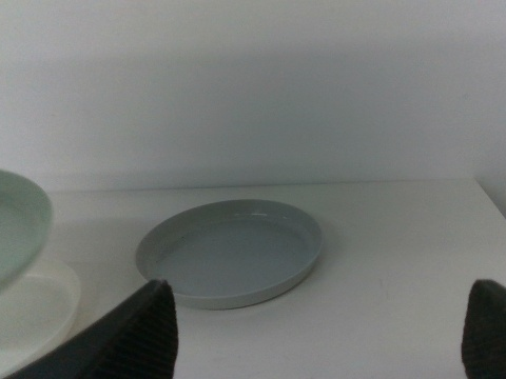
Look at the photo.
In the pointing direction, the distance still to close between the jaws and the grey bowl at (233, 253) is 338 mm.
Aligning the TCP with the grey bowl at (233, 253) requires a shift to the left.
